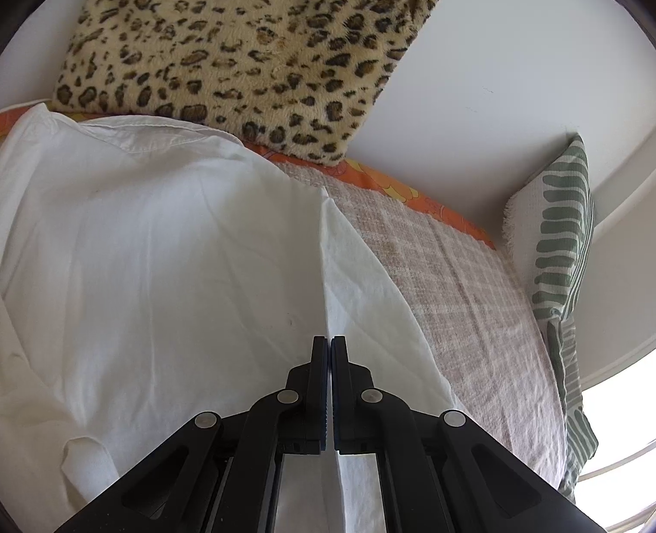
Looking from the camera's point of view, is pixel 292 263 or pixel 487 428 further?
pixel 487 428

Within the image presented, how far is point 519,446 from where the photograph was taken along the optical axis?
0.674 ft

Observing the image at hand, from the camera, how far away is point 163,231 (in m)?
0.125

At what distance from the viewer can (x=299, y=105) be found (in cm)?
22.7

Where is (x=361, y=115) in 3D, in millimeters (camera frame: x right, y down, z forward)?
(37, -167, 256)

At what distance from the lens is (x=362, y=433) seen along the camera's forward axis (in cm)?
6.5

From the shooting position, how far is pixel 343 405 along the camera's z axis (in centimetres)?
7.6

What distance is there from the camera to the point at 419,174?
1.517 feet

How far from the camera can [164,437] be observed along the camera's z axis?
3.09 inches

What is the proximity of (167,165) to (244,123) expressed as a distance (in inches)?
4.36

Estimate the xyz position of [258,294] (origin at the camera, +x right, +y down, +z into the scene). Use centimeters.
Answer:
(-3.9, 1.6, 14.6)

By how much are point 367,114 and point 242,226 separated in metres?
0.201

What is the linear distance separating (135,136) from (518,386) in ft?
1.682

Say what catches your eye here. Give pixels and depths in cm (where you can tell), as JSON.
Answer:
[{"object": "green-striped pillow", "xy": [558, 257]}, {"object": "collar", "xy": [132, 133], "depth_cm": 14.3}, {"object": "white shirt", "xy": [162, 269], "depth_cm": 11.9}, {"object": "leopard-print cushion", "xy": [248, 62], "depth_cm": 18.6}]

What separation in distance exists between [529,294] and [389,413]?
66.1 cm

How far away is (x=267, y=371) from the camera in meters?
0.122

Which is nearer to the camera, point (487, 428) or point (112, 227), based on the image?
point (112, 227)

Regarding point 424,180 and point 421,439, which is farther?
point 424,180
